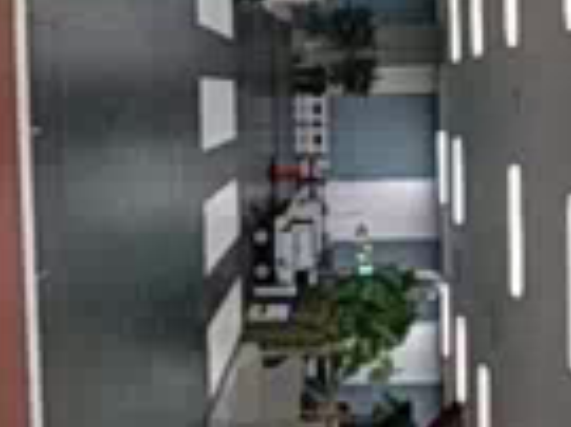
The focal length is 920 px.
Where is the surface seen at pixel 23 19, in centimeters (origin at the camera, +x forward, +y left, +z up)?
(313.0, 91.0, 67.7)

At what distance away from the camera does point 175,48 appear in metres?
5.87

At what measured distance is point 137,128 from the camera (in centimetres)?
481.8

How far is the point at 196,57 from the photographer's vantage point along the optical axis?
21.588 ft

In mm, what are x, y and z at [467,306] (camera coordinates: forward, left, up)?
(8883, -1739, -873)

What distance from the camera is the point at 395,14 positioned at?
952.0 centimetres

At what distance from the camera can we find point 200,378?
6543 mm

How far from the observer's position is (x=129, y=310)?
4603 millimetres

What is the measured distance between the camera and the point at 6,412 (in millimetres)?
3037

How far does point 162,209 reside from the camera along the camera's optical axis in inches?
214.29

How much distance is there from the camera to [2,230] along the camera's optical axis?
299.3cm
